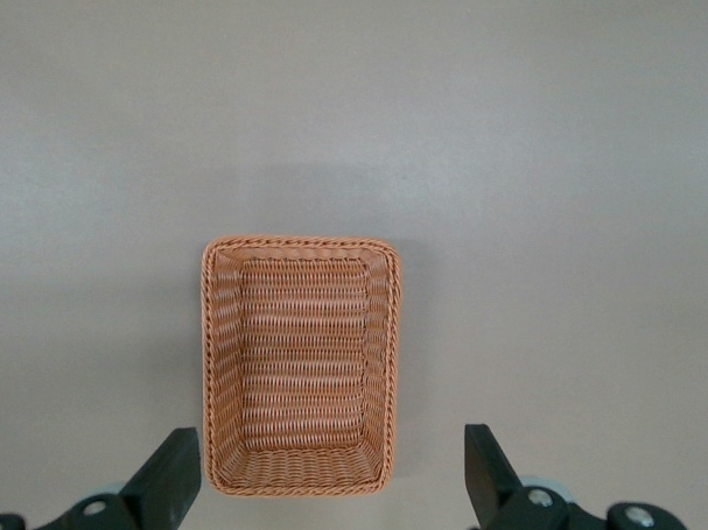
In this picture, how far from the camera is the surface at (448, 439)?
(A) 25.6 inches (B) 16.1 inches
(A) 25.6 inches

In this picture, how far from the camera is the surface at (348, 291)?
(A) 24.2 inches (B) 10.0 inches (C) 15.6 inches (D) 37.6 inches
(A) 24.2 inches

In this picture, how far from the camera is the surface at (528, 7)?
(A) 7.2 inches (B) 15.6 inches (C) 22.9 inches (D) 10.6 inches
(C) 22.9 inches

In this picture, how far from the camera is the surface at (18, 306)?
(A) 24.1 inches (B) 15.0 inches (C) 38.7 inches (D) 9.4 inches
(A) 24.1 inches

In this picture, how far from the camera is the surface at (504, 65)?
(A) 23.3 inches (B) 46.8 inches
(A) 23.3 inches

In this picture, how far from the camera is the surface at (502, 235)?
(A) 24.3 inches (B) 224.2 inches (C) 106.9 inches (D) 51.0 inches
(A) 24.3 inches

